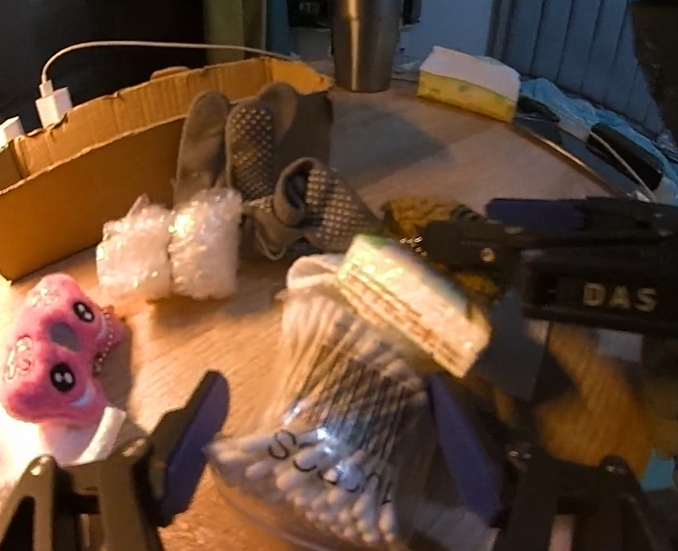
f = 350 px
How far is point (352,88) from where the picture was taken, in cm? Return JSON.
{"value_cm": 39}
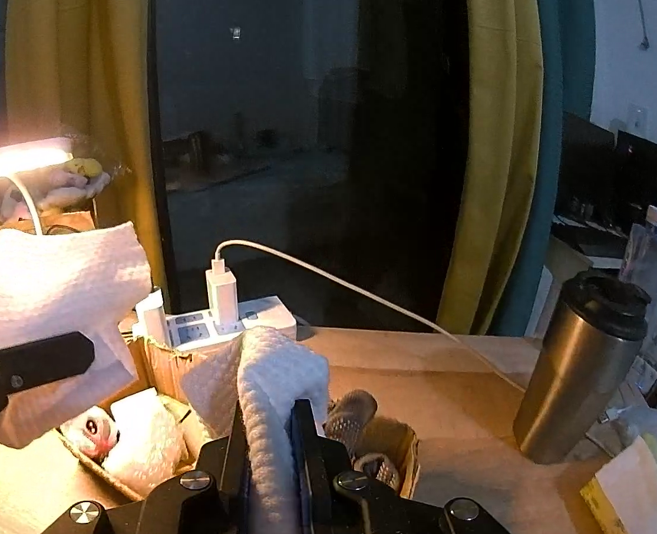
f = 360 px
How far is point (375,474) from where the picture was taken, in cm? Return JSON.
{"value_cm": 21}
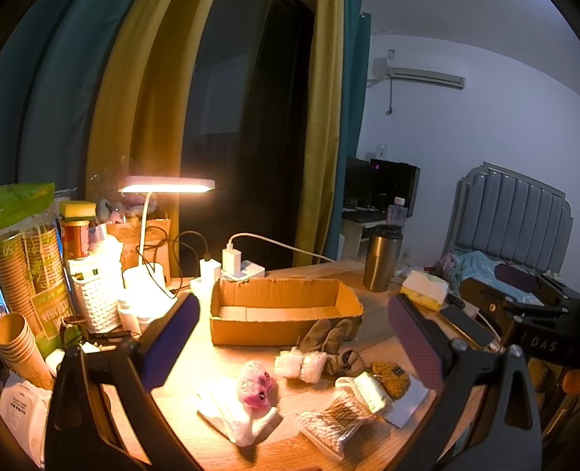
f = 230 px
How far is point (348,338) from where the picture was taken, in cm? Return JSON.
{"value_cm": 38}
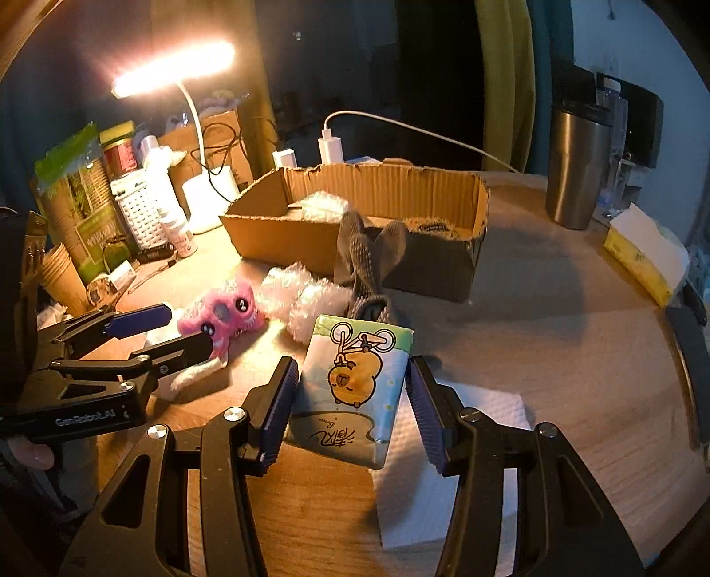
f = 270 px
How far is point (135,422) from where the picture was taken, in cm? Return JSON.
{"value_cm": 8}
